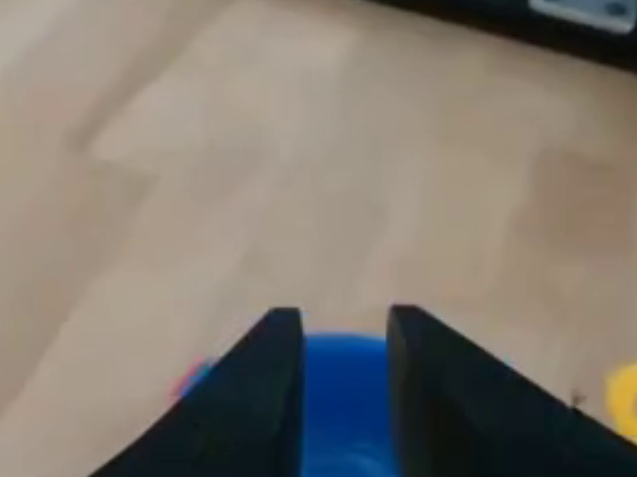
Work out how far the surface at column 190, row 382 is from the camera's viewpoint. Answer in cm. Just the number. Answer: 26.7
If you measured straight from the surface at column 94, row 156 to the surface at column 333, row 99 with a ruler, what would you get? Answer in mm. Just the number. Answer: 109
